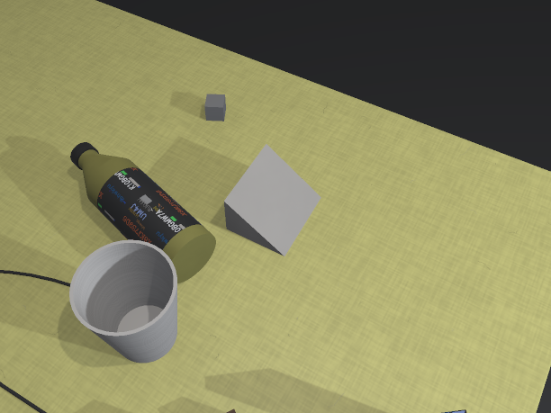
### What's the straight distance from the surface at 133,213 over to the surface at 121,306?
0.093 metres.

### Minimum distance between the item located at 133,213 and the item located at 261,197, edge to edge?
0.030 metres.

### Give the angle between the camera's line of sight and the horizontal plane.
54 deg.

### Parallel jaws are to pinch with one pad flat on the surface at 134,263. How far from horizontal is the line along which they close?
8 deg.

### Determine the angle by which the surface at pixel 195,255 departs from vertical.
0 deg.

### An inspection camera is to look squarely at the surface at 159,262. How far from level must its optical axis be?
8 deg.

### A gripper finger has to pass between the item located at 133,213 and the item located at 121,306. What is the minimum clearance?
0.013 metres.

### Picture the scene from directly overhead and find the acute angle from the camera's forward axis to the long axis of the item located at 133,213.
48 deg.

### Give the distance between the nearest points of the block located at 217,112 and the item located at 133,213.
0.129 metres.

